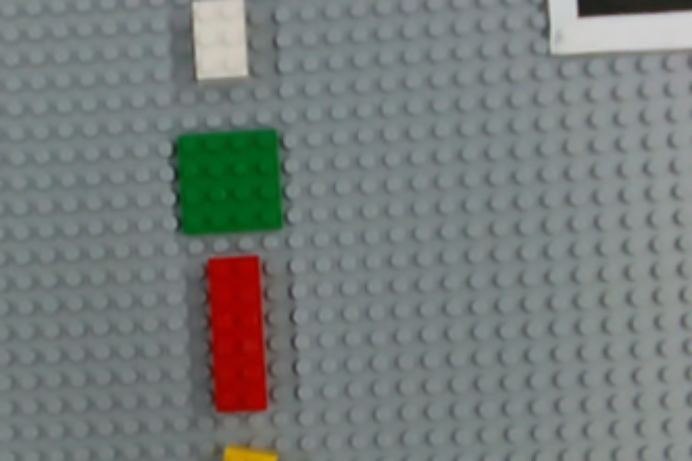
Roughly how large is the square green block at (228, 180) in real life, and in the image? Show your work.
Actual size ≈ 3.1 cm
Opposite edges: (226, 131), (232, 231)
Size in the image = √((232 - 226)² + (231 - 131)²) = 100 px
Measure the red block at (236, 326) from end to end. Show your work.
Actual size ≈ 4.7 cm
Opposite edges: (233, 258), (242, 412)
Size in the image = √((242 - 233)² + (412 - 258)²) = 154 px
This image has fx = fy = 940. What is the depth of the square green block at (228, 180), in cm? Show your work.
Distance from the camera = focal length × actual size / size in the image = 940 × 3.1 / 100 = 29.1 cm
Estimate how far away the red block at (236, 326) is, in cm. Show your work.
Distance from the camera = focal length × actual size / size in the image = 940 × 4.7 / 154 = 28.7 cm
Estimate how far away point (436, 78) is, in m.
0.295
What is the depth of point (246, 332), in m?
0.287
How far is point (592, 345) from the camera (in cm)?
29.1
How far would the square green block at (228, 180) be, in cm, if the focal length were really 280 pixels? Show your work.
Distance from the camera = focal length × actual size / size in the image = 280 × 3.1 / 100 = 8.7 cm
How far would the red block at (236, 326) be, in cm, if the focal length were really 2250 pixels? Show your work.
Distance from the camera = focal length × actual size / size in the image = 2250 × 4.7 / 154 = 68.7 cm
